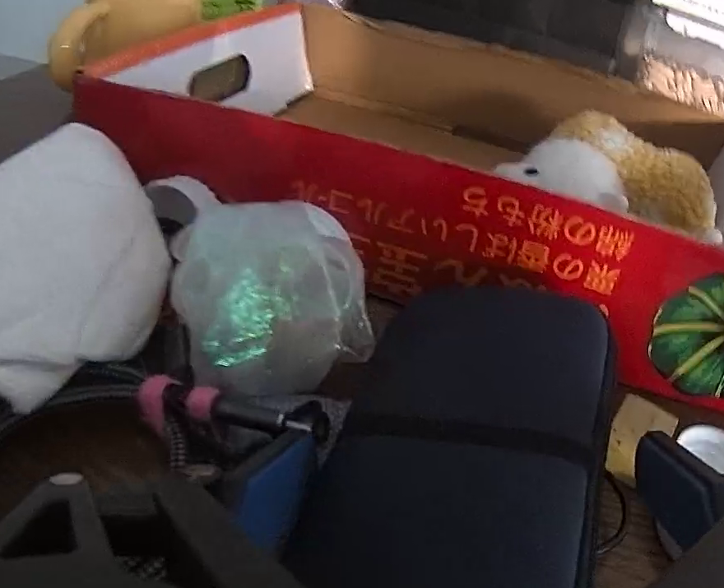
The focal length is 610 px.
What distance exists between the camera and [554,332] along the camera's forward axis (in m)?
0.171

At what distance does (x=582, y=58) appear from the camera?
0.490 meters

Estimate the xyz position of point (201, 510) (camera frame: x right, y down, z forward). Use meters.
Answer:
(-0.024, 0.030, 0.081)

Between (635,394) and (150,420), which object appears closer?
(150,420)

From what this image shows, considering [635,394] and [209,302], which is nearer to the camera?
[209,302]

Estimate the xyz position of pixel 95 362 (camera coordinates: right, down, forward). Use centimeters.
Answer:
(-8.5, 2.1, 18.0)

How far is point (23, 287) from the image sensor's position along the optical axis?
16.7 centimetres

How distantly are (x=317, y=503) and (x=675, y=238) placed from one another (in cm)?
13.9

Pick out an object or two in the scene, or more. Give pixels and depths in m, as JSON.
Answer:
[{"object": "dark navy soft case", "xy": [479, 400], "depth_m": 0.153}, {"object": "red cardboard box", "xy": [445, 230], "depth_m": 0.212}]

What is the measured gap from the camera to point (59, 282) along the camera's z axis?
17.8cm

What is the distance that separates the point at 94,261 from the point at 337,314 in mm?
87

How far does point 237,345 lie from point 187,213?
8.4 centimetres

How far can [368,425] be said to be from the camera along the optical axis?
15.5cm

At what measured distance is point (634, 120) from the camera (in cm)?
37.1

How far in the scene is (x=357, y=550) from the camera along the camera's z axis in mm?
127

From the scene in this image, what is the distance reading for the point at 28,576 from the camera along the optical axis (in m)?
0.061

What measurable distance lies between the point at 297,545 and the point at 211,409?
0.049m
